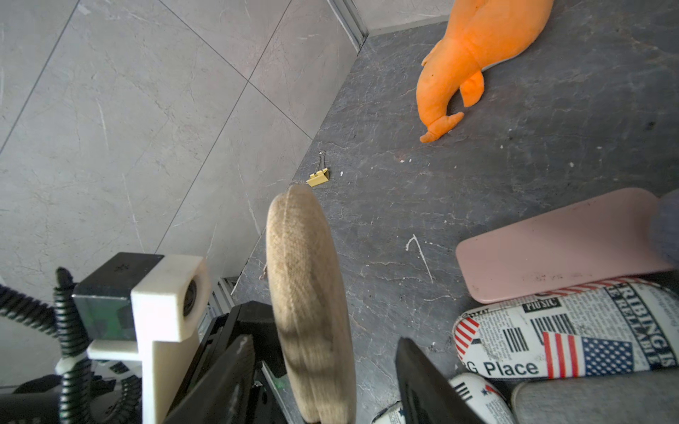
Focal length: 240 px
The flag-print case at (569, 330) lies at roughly 200 millimetres from the camera.
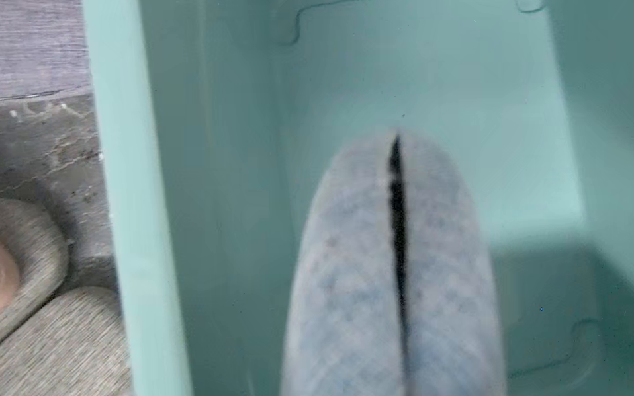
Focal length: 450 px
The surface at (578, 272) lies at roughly 261 millimetres from the camera.
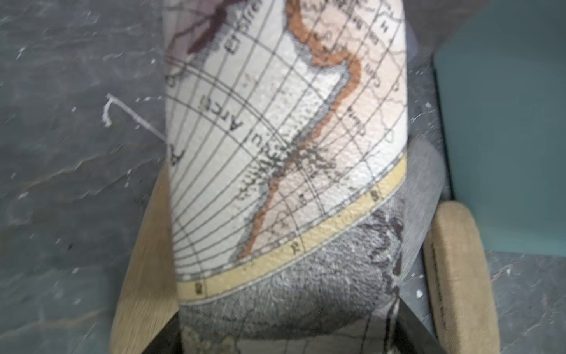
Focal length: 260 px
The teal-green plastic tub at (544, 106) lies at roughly 227 millimetres from the camera.
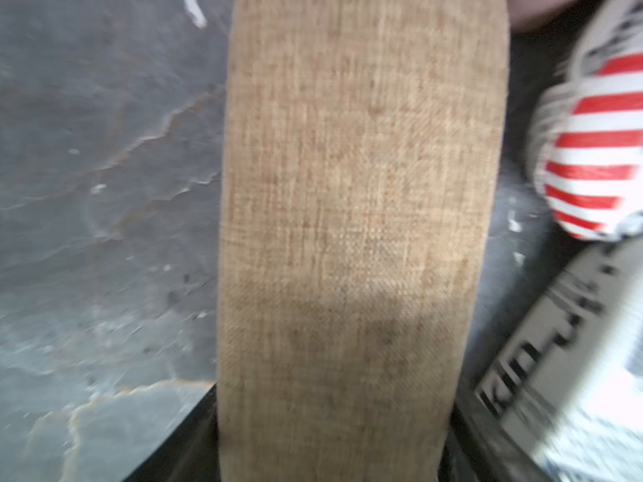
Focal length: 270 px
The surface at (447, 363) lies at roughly 64 millimetres from the camera.
